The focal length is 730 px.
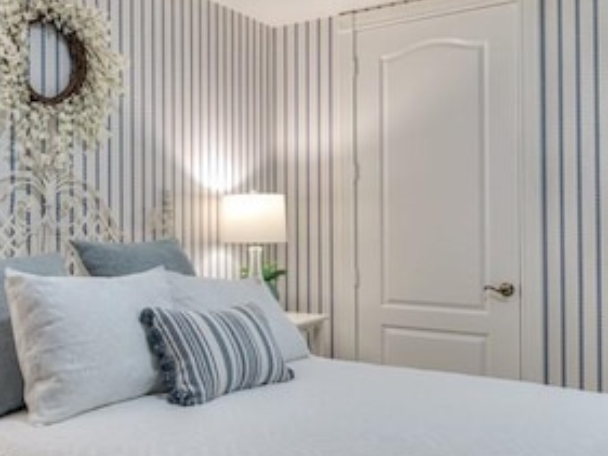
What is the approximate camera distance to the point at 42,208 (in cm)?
276

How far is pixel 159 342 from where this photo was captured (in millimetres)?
2170

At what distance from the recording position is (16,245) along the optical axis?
104 inches

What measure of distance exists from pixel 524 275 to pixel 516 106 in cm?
81

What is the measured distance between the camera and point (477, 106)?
3.75 meters

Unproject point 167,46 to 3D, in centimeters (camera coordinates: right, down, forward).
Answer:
(-67, -88, 346)

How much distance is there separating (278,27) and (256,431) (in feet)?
9.95

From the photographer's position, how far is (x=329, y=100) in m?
4.17

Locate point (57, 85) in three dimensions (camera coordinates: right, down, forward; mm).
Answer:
(-1004, -580, 2837)

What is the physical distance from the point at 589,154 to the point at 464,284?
0.84 meters

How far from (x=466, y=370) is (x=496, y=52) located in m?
1.57

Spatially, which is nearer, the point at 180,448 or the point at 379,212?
the point at 180,448

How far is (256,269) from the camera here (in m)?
3.72

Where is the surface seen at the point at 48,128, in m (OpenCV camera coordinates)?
(-1.02, -0.40, 2.77)

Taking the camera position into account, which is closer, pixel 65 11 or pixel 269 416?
pixel 269 416

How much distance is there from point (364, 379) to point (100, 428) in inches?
39.3

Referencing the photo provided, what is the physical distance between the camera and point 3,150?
8.51ft

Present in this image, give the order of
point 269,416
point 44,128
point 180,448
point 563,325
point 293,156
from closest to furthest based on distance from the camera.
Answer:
point 180,448
point 269,416
point 44,128
point 563,325
point 293,156

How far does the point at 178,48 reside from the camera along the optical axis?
3.53 m

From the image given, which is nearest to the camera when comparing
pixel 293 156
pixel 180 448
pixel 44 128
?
pixel 180 448

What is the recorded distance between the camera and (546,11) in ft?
11.9

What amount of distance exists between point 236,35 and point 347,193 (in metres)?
1.07

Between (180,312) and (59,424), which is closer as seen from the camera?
(59,424)
